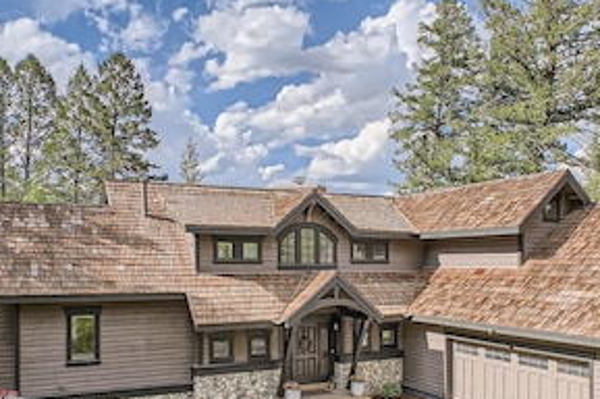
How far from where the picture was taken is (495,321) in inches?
549

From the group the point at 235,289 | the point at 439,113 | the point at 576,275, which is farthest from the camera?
the point at 439,113

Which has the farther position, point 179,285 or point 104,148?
point 104,148

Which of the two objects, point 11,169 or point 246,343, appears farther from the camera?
point 11,169

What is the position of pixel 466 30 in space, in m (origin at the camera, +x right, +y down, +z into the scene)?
(8.85, -8.75, 30.20)

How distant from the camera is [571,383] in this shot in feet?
39.8

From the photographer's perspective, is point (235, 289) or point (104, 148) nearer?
point (235, 289)

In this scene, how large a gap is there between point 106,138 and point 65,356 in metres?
20.5

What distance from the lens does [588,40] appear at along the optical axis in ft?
82.5

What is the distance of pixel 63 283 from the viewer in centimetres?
1429

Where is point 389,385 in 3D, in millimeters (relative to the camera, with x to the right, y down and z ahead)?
(2819, 5827, 17032)

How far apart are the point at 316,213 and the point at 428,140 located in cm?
1508

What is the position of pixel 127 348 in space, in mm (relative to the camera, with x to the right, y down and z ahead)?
(-4391, 3905, 14859)

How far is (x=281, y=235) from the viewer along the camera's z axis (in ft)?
57.0

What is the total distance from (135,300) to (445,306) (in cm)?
853

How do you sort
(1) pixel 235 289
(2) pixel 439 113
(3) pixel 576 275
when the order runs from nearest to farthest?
1. (3) pixel 576 275
2. (1) pixel 235 289
3. (2) pixel 439 113

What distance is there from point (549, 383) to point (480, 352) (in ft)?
7.91

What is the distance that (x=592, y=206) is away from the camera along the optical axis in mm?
16147

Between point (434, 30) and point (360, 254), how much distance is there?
1675 centimetres

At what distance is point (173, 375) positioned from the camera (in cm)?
1519

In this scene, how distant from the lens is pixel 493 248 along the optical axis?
1669 centimetres

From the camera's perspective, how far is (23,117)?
31.8 m

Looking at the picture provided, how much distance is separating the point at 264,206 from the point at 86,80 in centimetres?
1911
